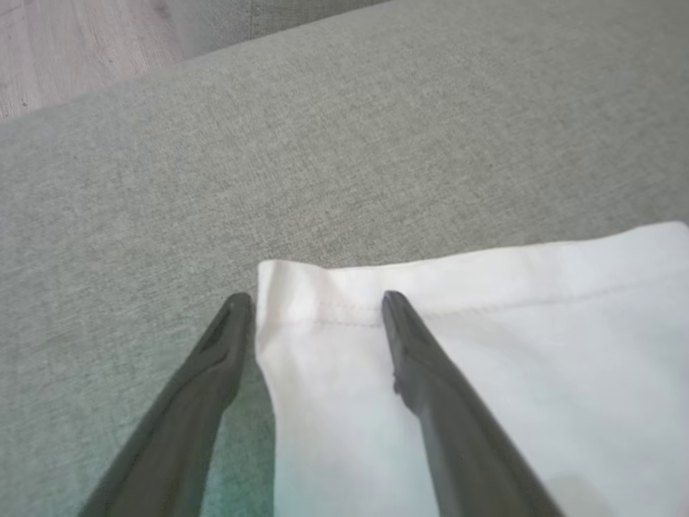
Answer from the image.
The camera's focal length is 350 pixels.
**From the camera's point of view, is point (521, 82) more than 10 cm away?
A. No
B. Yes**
B.

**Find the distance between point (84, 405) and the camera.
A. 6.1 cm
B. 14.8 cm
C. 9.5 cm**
C.

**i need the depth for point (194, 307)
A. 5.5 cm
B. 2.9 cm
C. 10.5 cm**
C.

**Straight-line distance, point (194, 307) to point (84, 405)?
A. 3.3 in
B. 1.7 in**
B.

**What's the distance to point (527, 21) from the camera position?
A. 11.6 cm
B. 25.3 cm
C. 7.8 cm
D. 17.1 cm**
D.

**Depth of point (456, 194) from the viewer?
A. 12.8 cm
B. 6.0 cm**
A.

